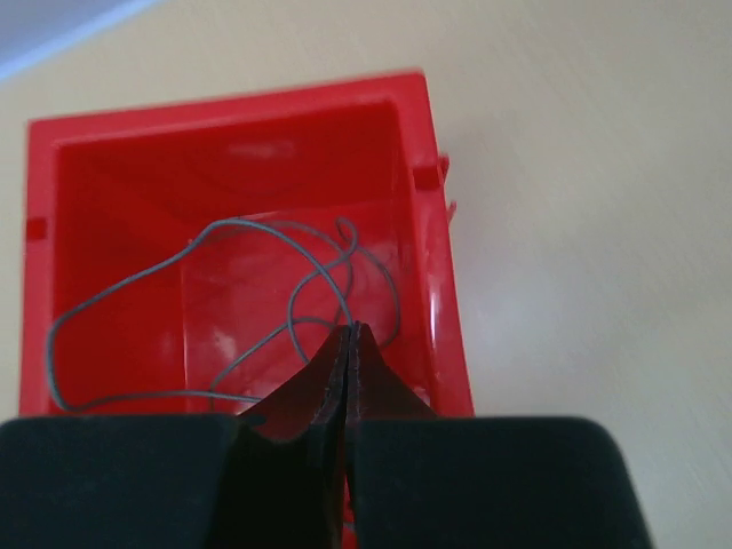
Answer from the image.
In this image, the depth of point (x=192, y=221) is roughly 20 cm.
From the viewpoint of this photo, point (x=196, y=121) is 14 cm away.
Point (x=215, y=391) sits 19 cm from the camera.
